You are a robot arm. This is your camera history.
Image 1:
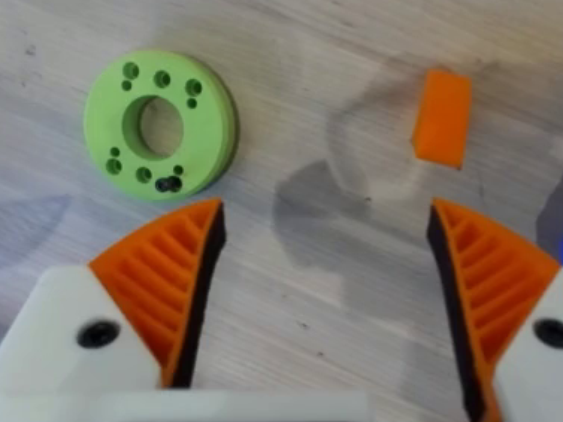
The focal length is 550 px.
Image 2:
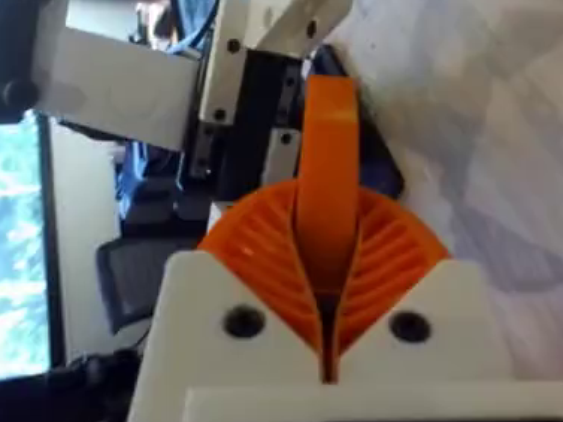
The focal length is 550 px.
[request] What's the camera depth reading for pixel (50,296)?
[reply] 179.5 cm.
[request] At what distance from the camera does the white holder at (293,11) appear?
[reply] 27.4 cm.
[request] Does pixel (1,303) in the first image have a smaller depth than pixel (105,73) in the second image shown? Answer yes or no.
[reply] No.
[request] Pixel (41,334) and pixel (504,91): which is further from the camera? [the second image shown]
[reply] Pixel (41,334).
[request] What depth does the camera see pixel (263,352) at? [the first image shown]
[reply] 35.6 cm.
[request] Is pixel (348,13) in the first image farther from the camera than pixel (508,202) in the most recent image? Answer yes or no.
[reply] No.
